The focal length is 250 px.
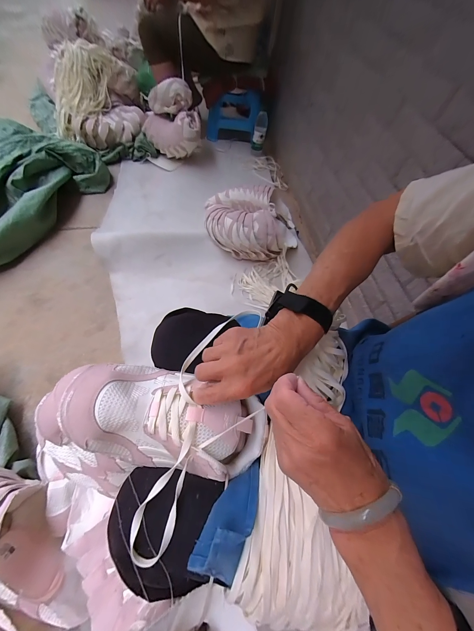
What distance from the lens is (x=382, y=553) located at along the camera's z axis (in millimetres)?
172

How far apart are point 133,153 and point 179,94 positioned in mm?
374

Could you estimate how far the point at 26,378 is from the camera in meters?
0.737

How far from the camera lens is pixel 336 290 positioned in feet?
0.927

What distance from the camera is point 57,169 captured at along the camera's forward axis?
3.596 ft

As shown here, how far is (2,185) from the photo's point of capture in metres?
0.942

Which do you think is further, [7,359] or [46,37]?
[46,37]

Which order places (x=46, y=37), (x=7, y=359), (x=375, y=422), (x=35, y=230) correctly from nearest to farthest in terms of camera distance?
1. (x=375, y=422)
2. (x=7, y=359)
3. (x=35, y=230)
4. (x=46, y=37)

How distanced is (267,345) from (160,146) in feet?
4.818

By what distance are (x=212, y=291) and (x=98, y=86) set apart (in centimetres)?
127.4

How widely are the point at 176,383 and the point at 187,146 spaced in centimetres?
135.2

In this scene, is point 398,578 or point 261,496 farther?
point 261,496

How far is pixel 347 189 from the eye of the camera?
81.5 cm

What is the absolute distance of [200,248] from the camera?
1009mm

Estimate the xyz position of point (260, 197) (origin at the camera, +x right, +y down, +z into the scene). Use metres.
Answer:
(0.099, -0.490, 1.026)

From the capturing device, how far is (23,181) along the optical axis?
3.280ft

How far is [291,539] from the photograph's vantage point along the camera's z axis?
0.864ft

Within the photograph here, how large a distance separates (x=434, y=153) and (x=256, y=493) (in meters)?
0.735

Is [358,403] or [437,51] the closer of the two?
[358,403]

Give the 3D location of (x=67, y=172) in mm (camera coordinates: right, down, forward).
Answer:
(-769, -649, 1121)

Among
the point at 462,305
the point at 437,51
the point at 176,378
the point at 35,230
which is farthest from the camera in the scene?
the point at 35,230

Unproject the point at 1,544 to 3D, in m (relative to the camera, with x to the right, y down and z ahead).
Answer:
(-0.390, 0.378, 0.409)

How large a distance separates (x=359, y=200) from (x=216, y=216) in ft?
1.607
